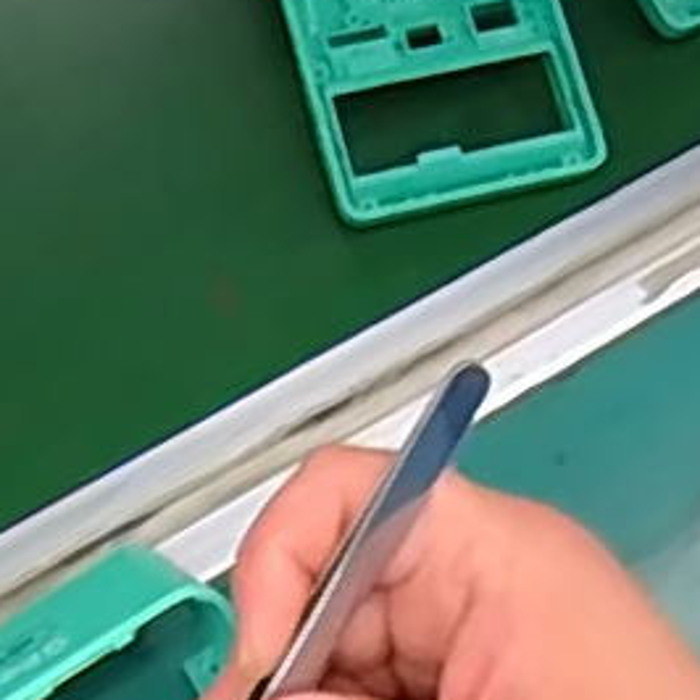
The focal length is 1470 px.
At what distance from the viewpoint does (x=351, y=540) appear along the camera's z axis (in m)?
0.271

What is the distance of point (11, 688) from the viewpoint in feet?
0.942

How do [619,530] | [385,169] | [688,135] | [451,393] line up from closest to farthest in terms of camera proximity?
[451,393]
[619,530]
[385,169]
[688,135]

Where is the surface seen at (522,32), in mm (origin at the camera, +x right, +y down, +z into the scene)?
(51, -94, 431)

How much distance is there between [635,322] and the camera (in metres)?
0.403

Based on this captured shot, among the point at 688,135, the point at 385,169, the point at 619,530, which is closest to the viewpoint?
the point at 619,530

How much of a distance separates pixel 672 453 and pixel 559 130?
0.105m

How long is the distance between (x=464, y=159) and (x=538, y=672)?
191 mm

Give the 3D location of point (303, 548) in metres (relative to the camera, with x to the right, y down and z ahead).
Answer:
(-0.008, 0.036, 0.269)

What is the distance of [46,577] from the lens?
355mm

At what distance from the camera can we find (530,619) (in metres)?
0.264

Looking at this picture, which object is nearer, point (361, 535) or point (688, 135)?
point (361, 535)

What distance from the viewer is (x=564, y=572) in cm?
27.2

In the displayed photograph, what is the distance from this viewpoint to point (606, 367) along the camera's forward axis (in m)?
0.395

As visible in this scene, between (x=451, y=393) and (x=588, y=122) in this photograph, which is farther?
(x=588, y=122)

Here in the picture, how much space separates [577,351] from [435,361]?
3.9 centimetres

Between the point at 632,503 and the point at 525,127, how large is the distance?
120 mm

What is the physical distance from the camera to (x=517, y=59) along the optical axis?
16.97 inches

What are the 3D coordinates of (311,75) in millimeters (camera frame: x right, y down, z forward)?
(-11, -79, 418)

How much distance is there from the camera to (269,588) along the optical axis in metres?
0.267

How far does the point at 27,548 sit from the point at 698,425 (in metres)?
0.175

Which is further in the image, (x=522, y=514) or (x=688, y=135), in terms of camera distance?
(x=688, y=135)

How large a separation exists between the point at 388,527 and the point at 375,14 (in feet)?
0.697
